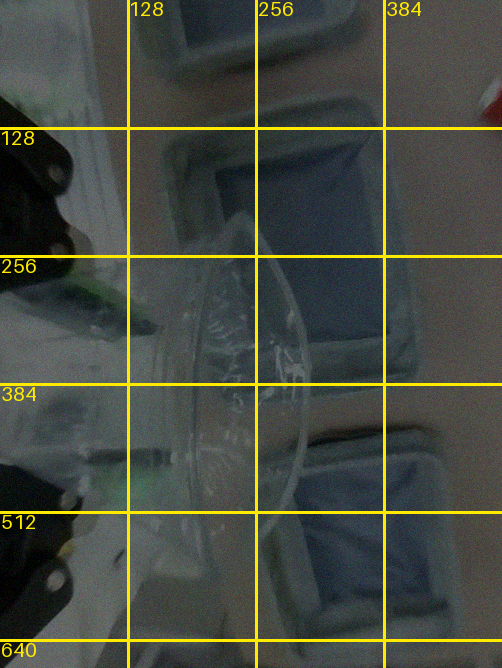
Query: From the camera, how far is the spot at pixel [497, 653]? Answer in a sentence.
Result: The camera's distance to the spot at pixel [497, 653] comes out to 24.1 in.
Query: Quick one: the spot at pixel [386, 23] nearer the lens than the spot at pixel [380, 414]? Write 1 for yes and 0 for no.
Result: 1
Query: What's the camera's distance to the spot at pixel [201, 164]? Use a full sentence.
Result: The estimated depth of the spot at pixel [201, 164] from the camera is 21.4 in.
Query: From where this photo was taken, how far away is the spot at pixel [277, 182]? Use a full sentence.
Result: Relative to the camera, the spot at pixel [277, 182] sits at a depth of 21.0 in.
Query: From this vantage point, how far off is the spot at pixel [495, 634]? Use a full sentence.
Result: The spot at pixel [495, 634] appears at a camera distance of 23.8 in.
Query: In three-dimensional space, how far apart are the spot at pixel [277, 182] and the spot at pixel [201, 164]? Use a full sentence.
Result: The vector from the spot at pixel [277, 182] to the spot at pixel [201, 164] has a length of 3.4 in.
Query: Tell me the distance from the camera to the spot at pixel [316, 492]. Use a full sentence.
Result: From the lens, the spot at pixel [316, 492] is about 23.9 in away.
